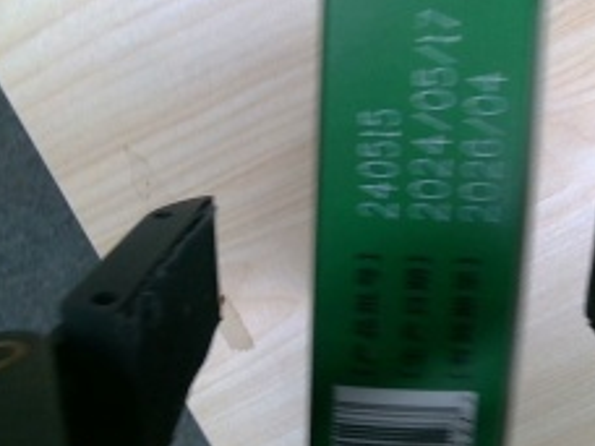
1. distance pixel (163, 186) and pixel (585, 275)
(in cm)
16.7
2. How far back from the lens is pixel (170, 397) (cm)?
8.2
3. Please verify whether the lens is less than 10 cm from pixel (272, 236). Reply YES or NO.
NO
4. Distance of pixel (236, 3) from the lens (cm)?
20.5
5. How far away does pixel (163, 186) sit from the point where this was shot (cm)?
22.0
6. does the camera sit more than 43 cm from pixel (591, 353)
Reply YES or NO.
NO
